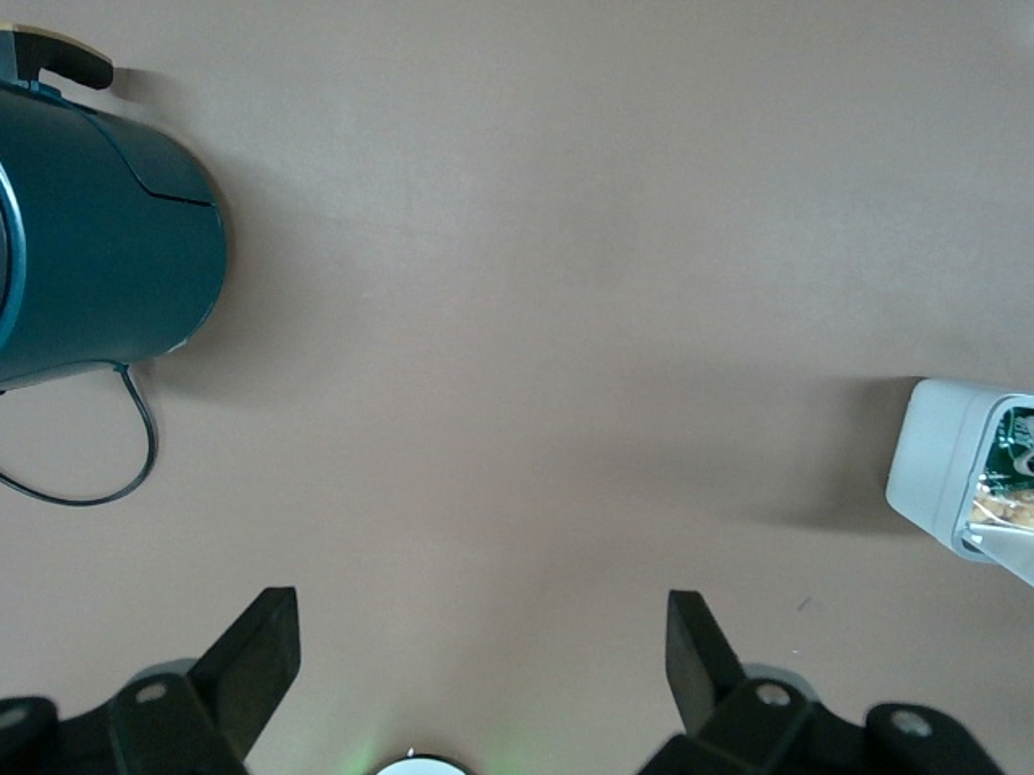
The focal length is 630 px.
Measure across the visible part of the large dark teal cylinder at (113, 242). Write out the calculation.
Real span ≈ 19.7 cm
Opposite edges: (113, 117), (113, 362)
Apparent span = 362 - 117 = 245 px
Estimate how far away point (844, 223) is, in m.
0.603
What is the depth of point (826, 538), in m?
0.666
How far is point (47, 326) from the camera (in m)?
0.401
